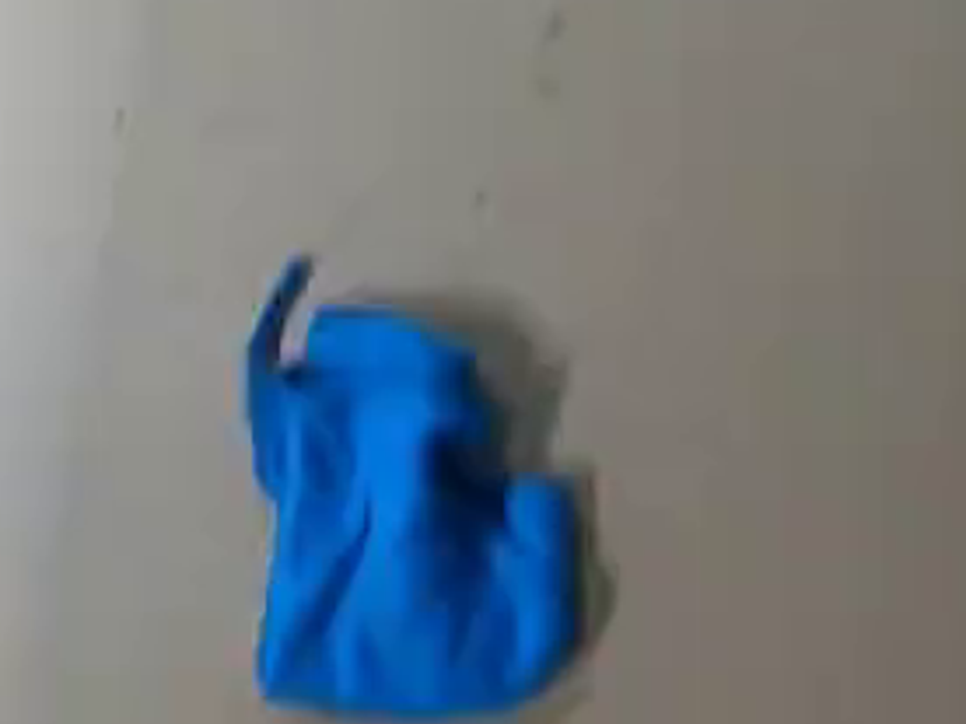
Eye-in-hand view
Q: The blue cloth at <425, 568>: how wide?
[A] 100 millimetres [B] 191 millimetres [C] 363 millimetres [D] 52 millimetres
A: A
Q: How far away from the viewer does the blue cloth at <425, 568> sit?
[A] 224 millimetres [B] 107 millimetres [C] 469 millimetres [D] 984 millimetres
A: C
